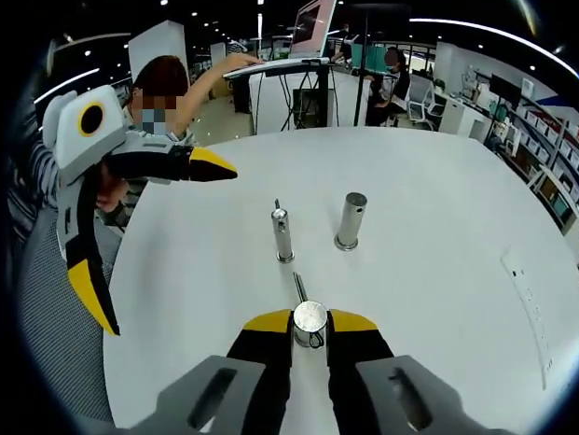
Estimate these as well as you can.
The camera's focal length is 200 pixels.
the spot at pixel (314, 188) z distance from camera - 0.286 m.
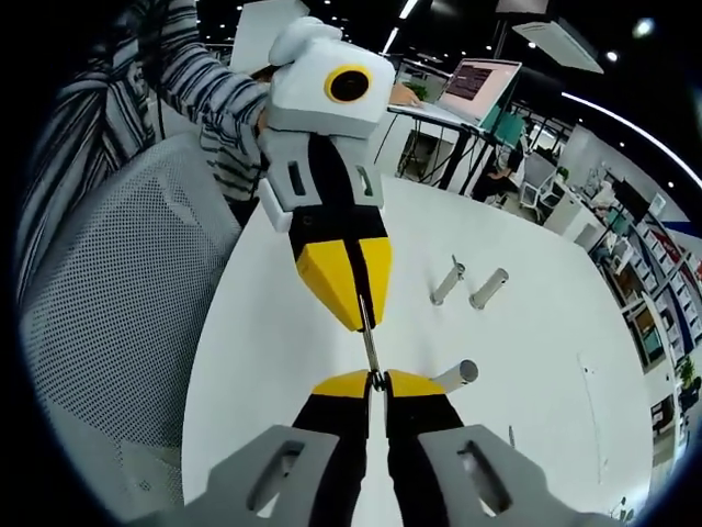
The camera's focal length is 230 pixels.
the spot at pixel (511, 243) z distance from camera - 0.454 m.
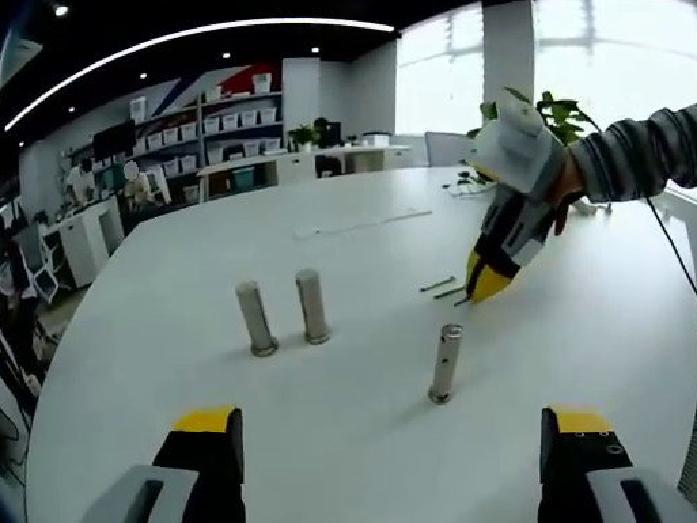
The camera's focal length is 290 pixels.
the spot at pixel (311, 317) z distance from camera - 0.241 m.
